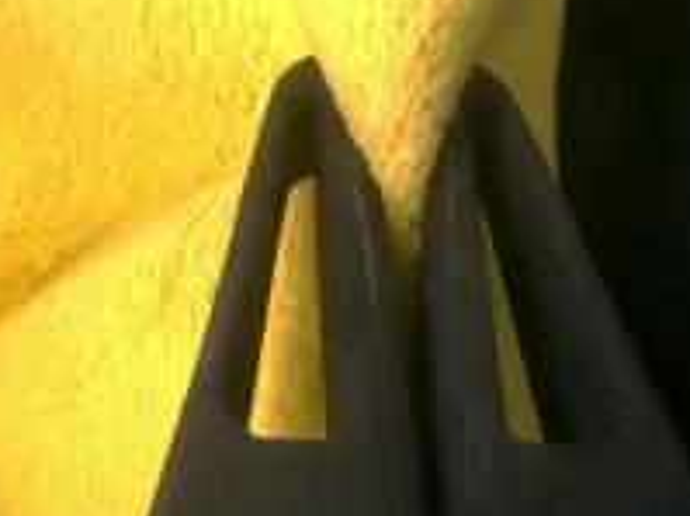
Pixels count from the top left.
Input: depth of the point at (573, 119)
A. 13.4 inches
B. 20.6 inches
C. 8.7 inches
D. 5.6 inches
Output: D.
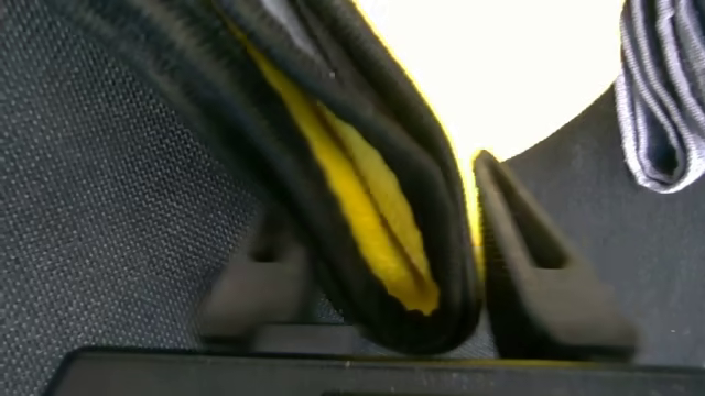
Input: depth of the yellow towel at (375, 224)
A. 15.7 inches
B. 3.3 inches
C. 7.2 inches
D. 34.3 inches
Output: B.
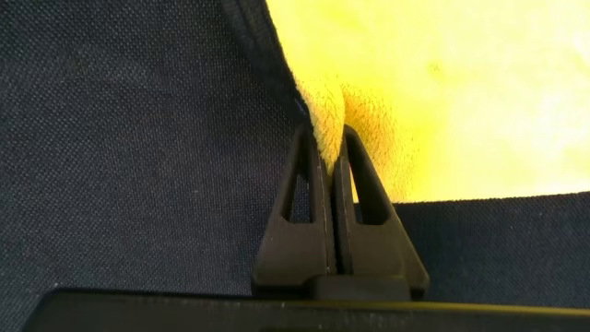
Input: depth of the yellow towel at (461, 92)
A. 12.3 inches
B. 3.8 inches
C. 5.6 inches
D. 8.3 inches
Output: C.
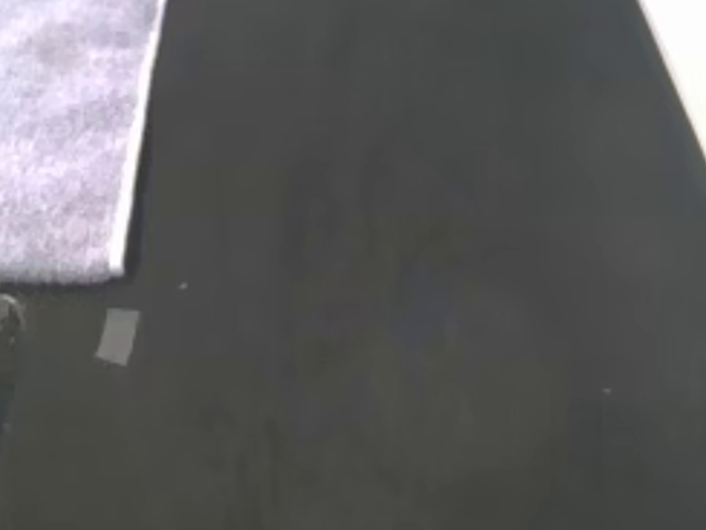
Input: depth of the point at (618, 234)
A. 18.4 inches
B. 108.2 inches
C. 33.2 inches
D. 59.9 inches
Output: A.
